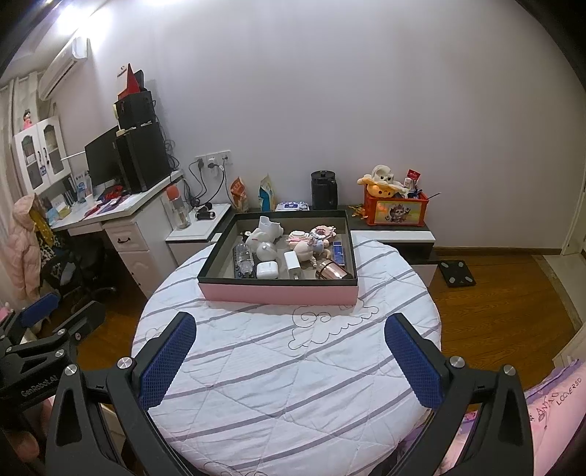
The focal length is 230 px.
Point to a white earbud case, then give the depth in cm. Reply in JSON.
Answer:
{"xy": [266, 270], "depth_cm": 43.2}

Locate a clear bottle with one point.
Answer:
(244, 258)

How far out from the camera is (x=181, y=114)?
108.0 cm

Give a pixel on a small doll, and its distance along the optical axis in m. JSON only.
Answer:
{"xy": [308, 249], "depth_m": 0.443}

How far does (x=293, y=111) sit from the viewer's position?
3.400 ft

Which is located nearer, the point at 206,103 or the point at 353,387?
the point at 353,387

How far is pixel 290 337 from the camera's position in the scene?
1.099ft

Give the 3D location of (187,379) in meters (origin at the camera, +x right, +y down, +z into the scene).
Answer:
(-0.154, 0.195, 0.279)

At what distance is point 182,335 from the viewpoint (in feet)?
0.304

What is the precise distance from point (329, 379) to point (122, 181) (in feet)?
5.558

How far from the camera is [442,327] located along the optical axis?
97.6 centimetres

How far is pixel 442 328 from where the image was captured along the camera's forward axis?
97.2cm

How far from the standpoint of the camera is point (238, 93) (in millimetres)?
996

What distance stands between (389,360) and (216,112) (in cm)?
136.3

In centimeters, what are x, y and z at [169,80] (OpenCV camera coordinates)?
(-72.7, -104.0, 93.1)

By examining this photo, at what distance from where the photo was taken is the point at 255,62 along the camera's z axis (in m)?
0.877

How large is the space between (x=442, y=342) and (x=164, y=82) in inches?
85.54

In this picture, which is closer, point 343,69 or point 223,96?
point 343,69

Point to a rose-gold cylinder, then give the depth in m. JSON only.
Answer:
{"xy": [332, 270], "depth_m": 0.379}

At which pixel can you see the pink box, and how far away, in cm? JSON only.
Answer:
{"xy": [278, 293], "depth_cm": 37.1}

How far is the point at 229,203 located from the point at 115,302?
4.095ft

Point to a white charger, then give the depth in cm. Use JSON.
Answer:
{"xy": [293, 264], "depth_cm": 41.0}

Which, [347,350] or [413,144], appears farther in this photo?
[413,144]
